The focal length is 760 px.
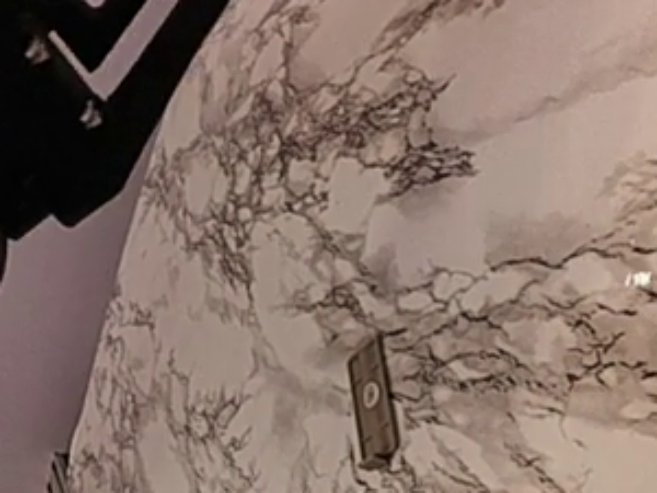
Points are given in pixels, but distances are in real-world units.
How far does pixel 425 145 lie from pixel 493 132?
0.048m

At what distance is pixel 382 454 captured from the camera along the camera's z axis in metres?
0.309

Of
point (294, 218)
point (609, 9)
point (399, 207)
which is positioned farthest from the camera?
point (294, 218)

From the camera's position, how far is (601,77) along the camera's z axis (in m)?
0.261

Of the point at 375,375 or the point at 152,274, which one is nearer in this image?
the point at 375,375

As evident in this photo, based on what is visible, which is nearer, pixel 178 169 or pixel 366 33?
pixel 366 33

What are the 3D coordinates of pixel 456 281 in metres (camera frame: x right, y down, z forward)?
(0.052, 0.014, 0.302)

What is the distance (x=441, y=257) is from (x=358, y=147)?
0.109m

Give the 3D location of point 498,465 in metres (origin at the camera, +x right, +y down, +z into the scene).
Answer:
(0.060, 0.076, 0.253)

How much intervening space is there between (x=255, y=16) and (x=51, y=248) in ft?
1.258

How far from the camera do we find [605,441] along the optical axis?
0.217 meters

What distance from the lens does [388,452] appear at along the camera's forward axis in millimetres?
307

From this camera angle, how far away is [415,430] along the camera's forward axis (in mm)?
298

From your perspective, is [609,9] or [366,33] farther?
[366,33]

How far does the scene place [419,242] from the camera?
332mm

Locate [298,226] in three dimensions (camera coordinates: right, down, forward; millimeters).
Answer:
(-17, -11, 440)

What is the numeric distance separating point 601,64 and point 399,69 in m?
0.143

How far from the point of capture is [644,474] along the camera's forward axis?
0.660 feet

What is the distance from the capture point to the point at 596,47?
0.874 ft

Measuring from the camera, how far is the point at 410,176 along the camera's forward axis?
0.353 meters

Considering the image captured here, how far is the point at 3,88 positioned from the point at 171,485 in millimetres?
406

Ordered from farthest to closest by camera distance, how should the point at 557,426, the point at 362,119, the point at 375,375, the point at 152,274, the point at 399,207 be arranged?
the point at 152,274 → the point at 362,119 → the point at 399,207 → the point at 375,375 → the point at 557,426

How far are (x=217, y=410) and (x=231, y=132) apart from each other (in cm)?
22.9
